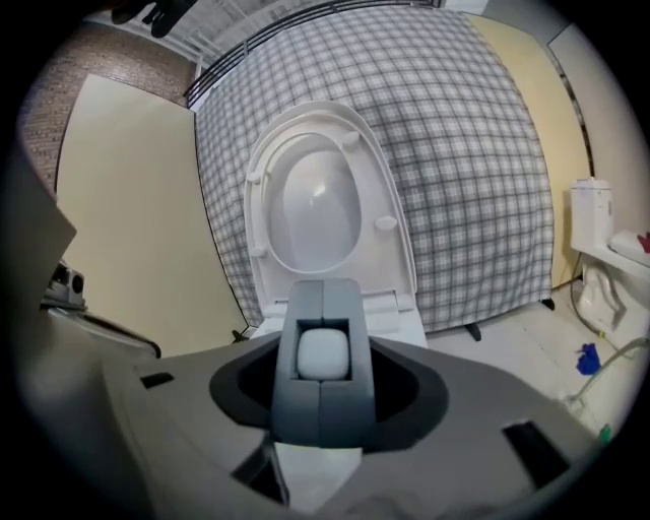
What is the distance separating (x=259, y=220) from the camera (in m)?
0.357

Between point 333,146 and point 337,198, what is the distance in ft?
0.428

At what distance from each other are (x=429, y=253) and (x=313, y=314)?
23.04 inches

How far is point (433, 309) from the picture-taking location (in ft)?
1.867

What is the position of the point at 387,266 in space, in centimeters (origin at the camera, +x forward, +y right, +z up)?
(29.6, 12.3, -1.5)

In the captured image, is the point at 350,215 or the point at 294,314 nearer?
the point at 294,314

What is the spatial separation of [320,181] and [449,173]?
0.467m

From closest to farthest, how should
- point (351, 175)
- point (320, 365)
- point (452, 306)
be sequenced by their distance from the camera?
1. point (320, 365)
2. point (351, 175)
3. point (452, 306)

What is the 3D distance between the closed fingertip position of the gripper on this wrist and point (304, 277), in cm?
23.9

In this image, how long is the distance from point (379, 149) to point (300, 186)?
0.688 feet

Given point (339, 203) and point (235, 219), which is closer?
point (339, 203)

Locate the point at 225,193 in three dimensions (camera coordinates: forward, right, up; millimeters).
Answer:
(753, -576, 379)

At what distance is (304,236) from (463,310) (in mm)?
741

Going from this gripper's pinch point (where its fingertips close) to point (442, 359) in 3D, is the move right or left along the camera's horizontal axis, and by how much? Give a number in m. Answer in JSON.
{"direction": "right", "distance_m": 0.059}

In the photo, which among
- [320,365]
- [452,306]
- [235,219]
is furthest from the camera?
[235,219]

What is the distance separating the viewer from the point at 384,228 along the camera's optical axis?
0.890ft

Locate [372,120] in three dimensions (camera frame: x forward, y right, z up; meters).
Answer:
(0.426, 0.165, 0.497)

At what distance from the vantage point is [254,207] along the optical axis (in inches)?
14.18

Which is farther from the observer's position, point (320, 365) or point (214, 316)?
point (214, 316)

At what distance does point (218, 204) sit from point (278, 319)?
0.861 m

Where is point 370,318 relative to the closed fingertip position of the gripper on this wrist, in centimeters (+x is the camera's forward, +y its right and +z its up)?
(17.6, 9.3, -6.2)

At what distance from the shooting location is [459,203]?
1.425ft

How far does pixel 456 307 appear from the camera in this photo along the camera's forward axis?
53.6 centimetres

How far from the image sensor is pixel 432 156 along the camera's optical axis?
415mm

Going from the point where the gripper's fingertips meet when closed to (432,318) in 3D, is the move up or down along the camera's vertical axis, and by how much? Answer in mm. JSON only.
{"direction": "down", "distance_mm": 211}

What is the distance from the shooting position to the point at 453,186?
42.3 centimetres

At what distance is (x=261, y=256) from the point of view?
1.206 ft
